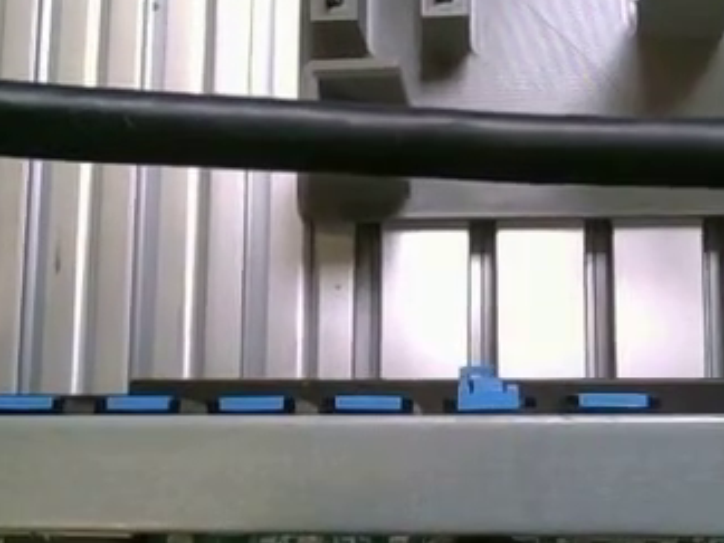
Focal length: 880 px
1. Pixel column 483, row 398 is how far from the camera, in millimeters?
152mm.
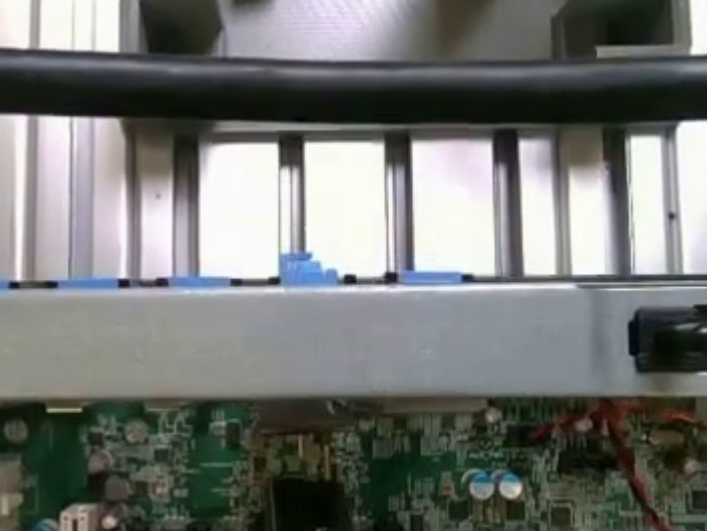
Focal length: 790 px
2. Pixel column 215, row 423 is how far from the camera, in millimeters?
264mm.
